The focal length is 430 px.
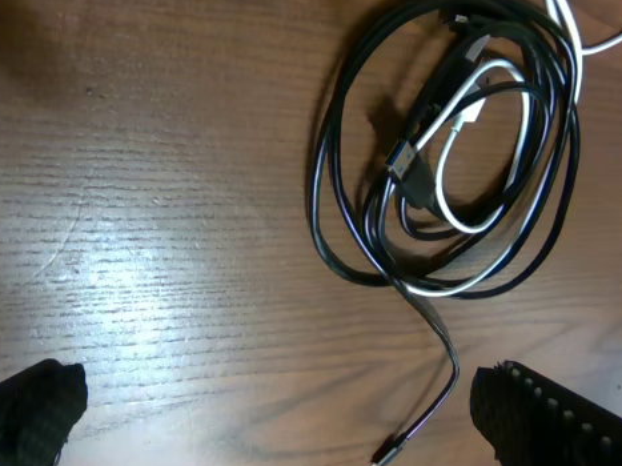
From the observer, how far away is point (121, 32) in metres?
0.133

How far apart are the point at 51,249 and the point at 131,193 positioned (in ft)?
0.116

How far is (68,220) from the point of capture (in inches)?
5.90

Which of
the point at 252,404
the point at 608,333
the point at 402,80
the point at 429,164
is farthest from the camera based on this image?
the point at 608,333

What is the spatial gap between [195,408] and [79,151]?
0.460ft

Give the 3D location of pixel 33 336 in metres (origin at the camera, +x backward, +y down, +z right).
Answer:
(-0.162, 0.041, -0.109)

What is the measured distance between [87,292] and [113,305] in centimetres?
1.2

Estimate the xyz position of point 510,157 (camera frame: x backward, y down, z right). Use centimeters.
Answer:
(-23.7, -4.0, 10.6)

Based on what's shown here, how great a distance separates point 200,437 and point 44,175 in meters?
0.159

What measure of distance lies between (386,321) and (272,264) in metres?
0.089

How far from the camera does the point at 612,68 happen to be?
0.242 metres

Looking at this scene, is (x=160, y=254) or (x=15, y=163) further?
(x=160, y=254)

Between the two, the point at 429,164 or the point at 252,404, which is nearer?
the point at 429,164

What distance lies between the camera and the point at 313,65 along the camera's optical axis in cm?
16.6

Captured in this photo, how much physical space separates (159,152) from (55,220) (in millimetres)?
44

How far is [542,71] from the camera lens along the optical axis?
0.685 feet

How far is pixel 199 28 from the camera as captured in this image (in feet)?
0.468

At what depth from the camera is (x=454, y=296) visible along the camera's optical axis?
0.267m

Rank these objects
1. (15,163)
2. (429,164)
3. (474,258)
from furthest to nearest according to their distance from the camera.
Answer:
(474,258), (429,164), (15,163)

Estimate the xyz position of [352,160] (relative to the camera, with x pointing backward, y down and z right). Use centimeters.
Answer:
(-19.3, -3.2, 1.8)

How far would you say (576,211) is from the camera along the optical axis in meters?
0.287

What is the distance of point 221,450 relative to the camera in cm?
24.0

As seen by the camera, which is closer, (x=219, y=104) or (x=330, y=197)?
(x=219, y=104)
